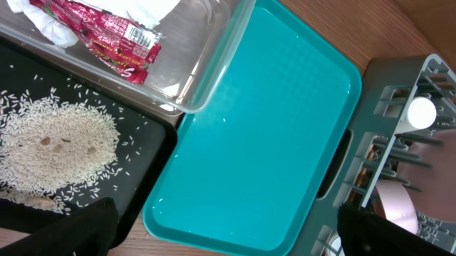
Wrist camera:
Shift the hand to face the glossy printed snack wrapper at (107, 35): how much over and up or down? That's 14.0 centimeters to the left and 5.2 centimeters up.
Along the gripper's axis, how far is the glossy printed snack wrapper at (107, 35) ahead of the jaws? 21.2 centimeters forward.
